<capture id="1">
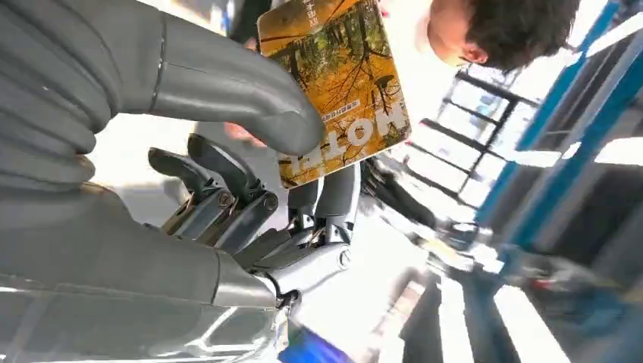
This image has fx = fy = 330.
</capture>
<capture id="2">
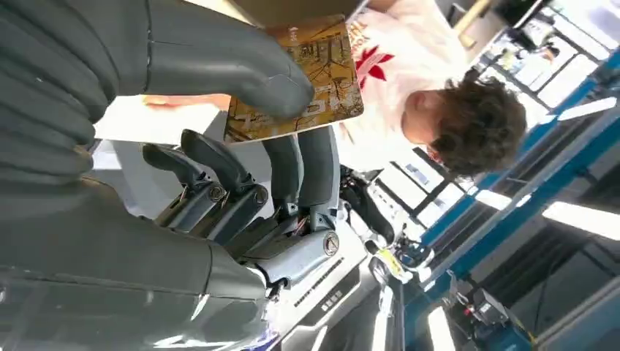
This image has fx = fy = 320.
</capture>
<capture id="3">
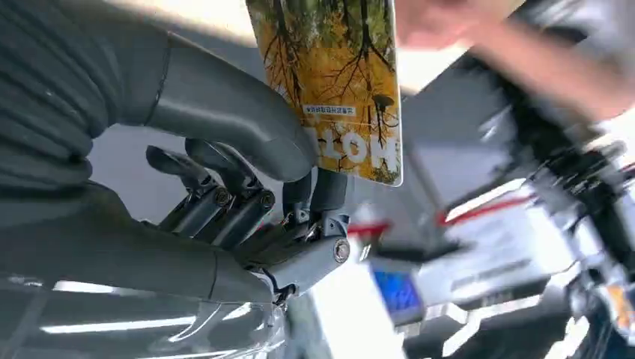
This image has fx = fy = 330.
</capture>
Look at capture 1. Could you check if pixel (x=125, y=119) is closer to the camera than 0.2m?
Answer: no
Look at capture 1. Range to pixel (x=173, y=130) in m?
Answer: 0.564m.
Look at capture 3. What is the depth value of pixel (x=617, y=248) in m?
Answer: Approximately 1.410m.
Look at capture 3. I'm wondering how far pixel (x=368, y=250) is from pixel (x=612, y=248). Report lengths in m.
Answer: Roughly 1.101m.
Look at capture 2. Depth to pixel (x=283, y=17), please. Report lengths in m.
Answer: Looks like 0.305m.
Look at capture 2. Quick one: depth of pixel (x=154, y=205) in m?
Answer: Around 1.457m.
